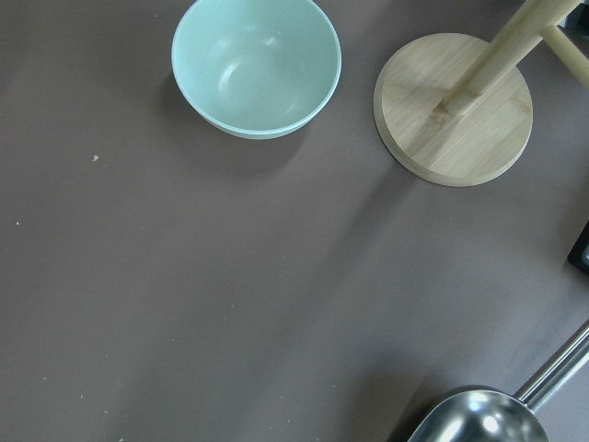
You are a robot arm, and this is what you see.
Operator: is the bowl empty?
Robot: yes, there's nothing inside the bowl.
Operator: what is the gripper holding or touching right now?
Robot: nothing that can be seen
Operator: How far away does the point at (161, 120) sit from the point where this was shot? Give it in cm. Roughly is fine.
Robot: 38 cm.
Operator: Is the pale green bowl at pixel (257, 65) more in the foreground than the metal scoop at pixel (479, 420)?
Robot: No.
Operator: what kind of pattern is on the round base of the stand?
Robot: light wood grain
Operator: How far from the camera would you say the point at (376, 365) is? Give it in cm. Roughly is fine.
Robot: 35 cm.
